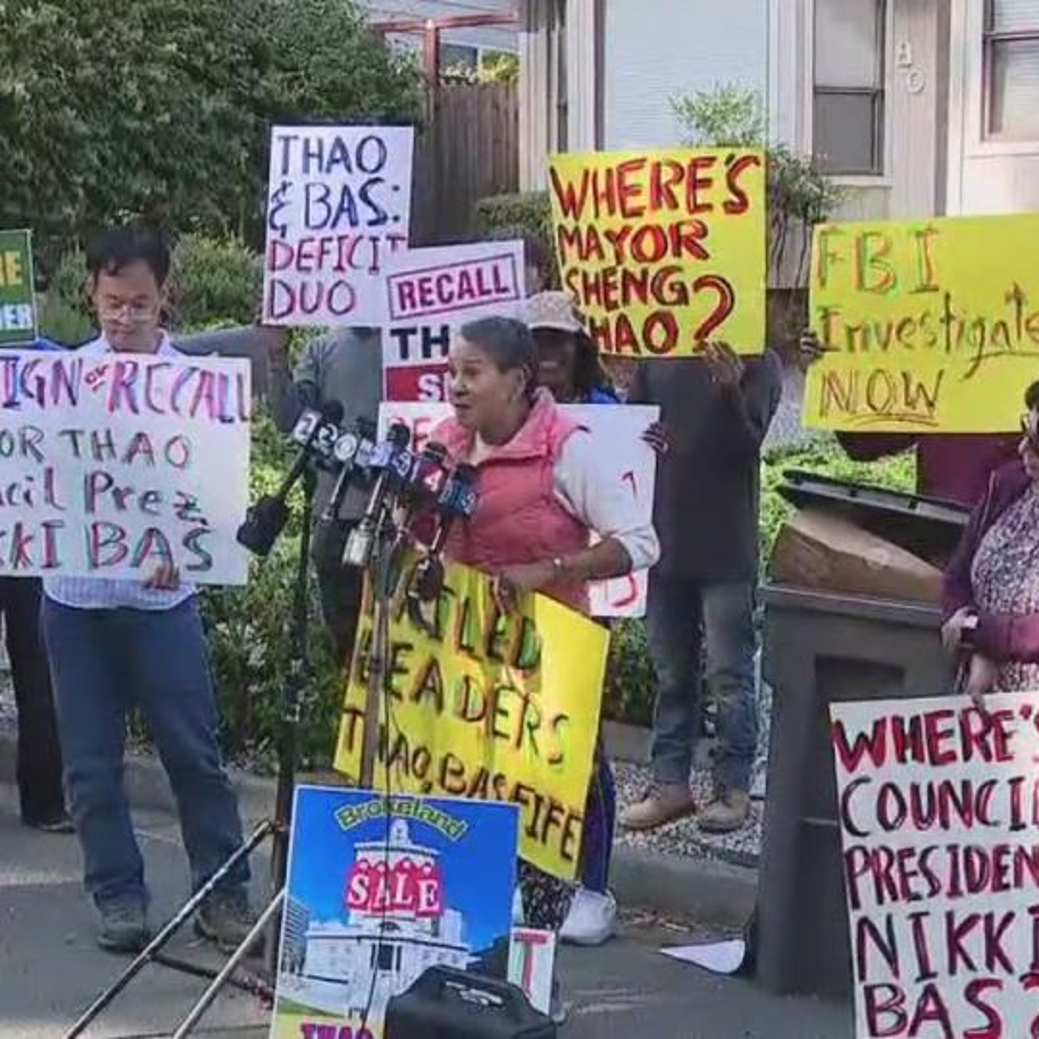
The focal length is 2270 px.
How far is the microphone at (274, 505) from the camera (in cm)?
496.1
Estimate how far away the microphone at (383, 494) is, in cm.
471.5
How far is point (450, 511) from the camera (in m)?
4.797
